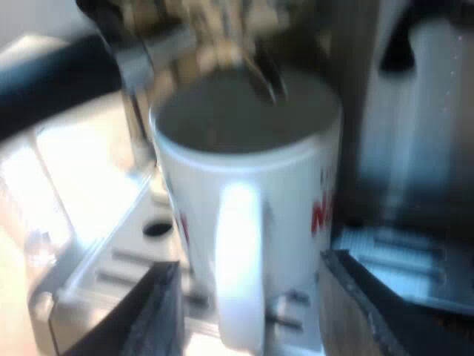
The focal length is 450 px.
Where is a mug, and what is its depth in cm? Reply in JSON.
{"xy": [249, 162], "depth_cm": 17.4}
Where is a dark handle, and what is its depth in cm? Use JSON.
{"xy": [45, 85], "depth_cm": 13.1}
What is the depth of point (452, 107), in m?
0.218
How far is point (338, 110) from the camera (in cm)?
19.4
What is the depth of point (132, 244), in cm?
26.1
